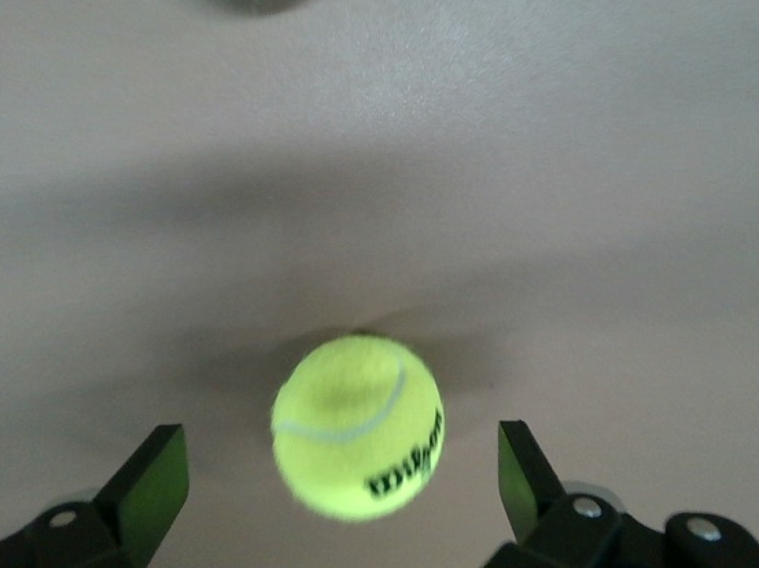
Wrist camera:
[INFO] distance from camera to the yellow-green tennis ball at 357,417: 7.6 inches
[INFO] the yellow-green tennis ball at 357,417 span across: 2.6 inches
